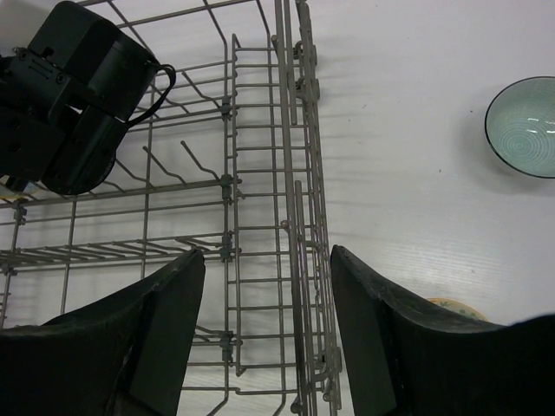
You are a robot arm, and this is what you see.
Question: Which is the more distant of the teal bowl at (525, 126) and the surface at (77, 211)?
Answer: surface at (77, 211)

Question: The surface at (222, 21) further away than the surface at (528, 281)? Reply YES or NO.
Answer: YES.

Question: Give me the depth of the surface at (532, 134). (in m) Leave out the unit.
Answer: 0.376

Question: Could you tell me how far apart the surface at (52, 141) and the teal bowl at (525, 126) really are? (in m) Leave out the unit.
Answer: 0.449

